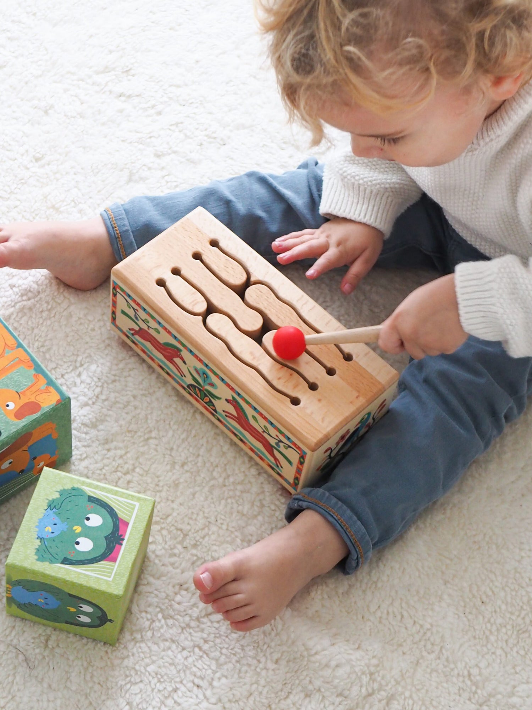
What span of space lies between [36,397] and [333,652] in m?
0.38

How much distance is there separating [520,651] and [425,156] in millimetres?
498

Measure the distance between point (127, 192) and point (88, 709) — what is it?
0.63 meters

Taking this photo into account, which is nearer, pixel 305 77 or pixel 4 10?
pixel 305 77

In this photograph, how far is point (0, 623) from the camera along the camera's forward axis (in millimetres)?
728

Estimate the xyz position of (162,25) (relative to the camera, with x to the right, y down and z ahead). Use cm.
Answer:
(-16, -50, 117)

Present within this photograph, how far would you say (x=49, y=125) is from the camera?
105cm

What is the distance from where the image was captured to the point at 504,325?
28.5 inches

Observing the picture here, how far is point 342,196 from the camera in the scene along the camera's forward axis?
917 millimetres

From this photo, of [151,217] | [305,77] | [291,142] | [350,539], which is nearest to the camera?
[305,77]

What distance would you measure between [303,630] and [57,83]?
809 mm

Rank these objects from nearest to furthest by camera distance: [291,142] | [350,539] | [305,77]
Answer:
[305,77], [350,539], [291,142]

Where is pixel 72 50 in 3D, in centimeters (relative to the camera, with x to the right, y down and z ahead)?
(-28, -45, 112)

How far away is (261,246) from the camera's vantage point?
96 cm

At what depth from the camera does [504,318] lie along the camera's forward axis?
0.72 m

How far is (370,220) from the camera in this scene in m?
0.91

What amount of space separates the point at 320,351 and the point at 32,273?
1.26ft

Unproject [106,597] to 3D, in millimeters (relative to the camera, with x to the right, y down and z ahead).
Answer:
(-135, 206, 652)

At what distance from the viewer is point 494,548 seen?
0.83m

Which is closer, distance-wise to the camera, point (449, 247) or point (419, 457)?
point (419, 457)

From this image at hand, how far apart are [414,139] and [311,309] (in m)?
0.22

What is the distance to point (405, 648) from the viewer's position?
76 centimetres

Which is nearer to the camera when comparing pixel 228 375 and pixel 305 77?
pixel 305 77
